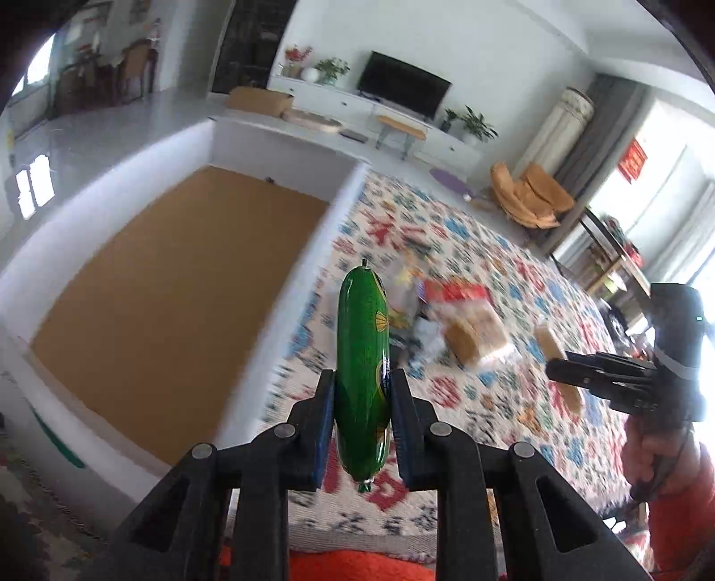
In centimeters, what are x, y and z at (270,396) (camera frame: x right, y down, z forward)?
(-8.7, 8.5, 24.4)

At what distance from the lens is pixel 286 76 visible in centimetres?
205.4

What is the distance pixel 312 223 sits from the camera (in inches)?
16.35

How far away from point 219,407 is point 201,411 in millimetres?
17

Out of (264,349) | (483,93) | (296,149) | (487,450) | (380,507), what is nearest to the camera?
(487,450)

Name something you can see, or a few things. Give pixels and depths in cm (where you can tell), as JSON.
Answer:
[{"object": "white box", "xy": [277, 308]}, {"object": "green sausage snack", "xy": [361, 357], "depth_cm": 11.0}]

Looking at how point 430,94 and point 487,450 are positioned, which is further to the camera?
point 430,94

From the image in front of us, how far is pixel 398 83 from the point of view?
2.062 m

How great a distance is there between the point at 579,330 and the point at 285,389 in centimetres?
75.1

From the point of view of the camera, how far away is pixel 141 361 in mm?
203

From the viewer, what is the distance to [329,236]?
25.7 cm

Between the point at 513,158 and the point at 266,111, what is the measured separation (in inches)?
102.79

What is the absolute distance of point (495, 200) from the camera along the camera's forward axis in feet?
6.705

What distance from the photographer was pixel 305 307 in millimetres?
322

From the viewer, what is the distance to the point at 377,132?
2.353 meters

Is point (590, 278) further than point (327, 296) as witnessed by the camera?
Yes

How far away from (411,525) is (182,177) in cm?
58.0

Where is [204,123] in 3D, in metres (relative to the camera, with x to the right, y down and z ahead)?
(-0.268, -0.315, 0.334)
